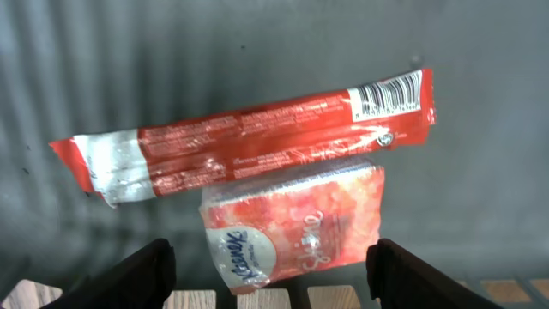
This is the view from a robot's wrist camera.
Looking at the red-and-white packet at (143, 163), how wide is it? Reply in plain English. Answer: The red-and-white packet at (143, 163) has a width of 2.6 cm.
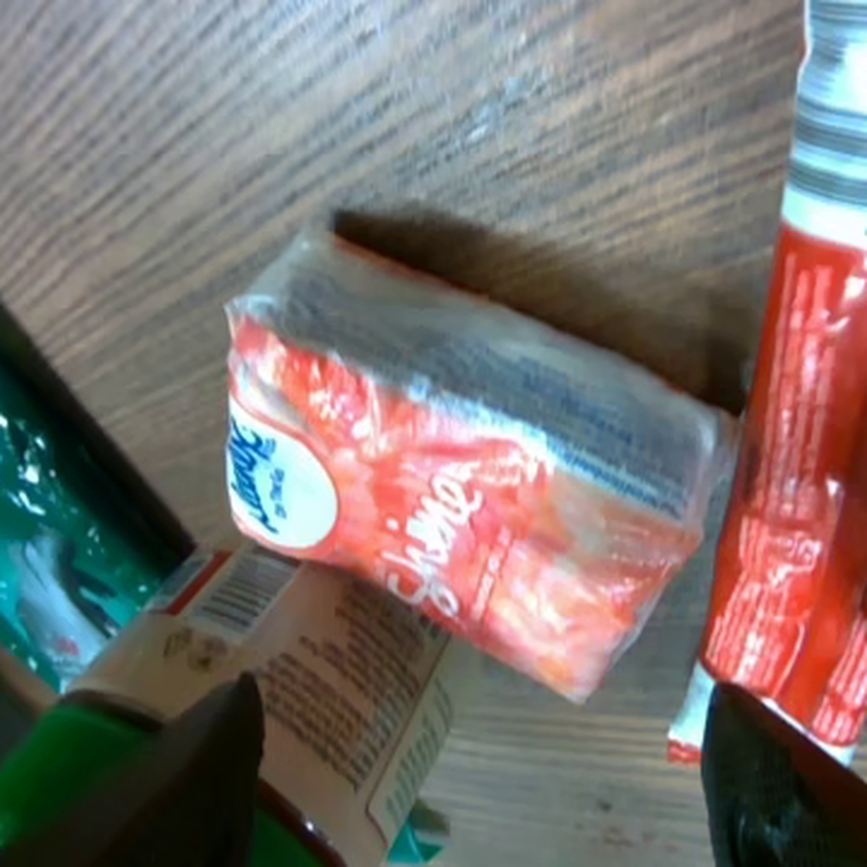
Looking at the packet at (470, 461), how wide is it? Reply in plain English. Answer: The packet at (470, 461) has a width of 6.9 cm.
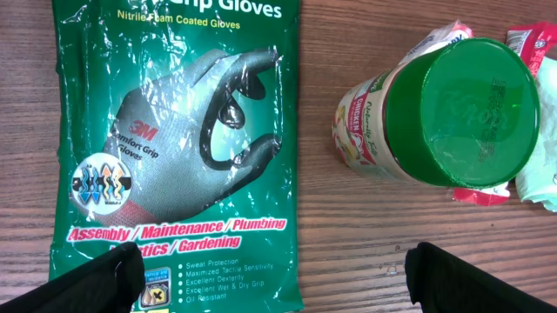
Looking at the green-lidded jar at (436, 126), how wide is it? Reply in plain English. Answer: The green-lidded jar at (436, 126) has a width of 5.9 cm.
